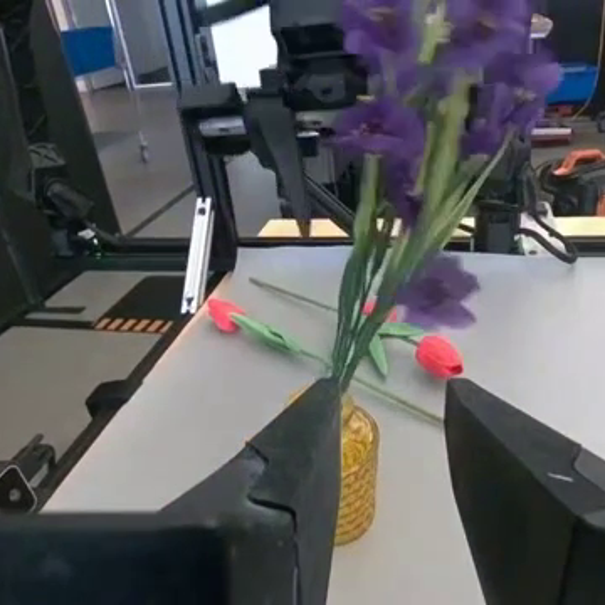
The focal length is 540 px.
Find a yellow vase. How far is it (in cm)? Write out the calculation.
Location: (360, 437)
Edges: (354, 539), (361, 408)
Span in the image = √((361 − 354)² + (539 − 408)²) = 131 px
Real span ≈ 8.8 cm
Distance from the camera = focal length × real span / span in the image = 540 × 8.8 / 131 = 36.3 cm
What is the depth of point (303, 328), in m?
0.589
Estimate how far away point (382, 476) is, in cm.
41.3
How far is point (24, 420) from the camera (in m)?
1.759
